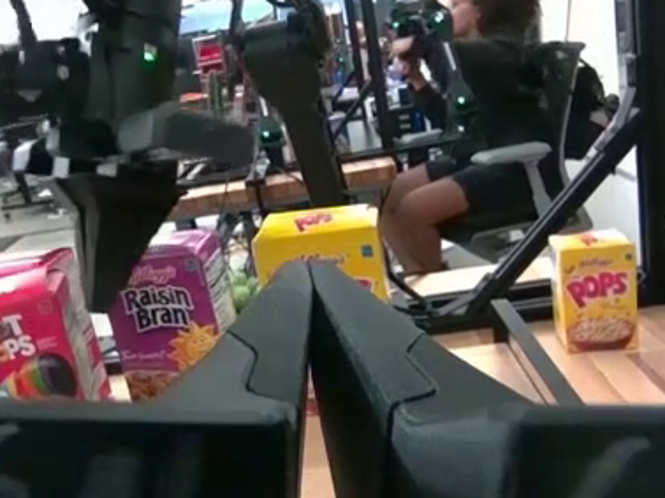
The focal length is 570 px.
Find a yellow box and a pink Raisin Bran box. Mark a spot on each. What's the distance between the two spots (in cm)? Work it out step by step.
Yellow box: pixel (595, 256), depth ~ 58.4 cm
Pink Raisin Bran box: pixel (173, 314), depth ~ 35.5 cm
Offset across the image ~ 40.0 cm
Depth offset = 58.4 - 35.5 = 22.9 cm
Straight-line distance = sqrt(offset across the image**2 + depth offset**2) = sqrt(40.0**2 + 22.9**2) = 46.1 cm
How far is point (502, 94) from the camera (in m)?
1.79
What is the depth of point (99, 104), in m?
0.29
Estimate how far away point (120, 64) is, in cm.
29.9
